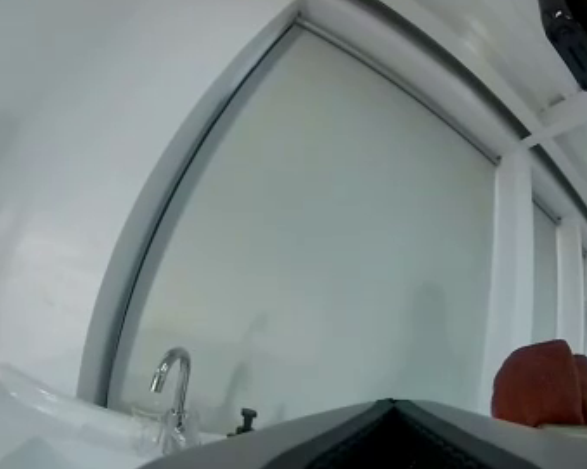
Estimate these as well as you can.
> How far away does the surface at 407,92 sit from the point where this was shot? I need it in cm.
141.5 cm.
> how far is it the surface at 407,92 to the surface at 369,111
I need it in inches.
15.8 in.
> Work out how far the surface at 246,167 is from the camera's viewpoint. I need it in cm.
99.7 cm.
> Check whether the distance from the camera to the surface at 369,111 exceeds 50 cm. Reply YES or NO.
YES.
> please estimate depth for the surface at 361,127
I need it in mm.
1210 mm.
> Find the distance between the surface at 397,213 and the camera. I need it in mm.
1113 mm.
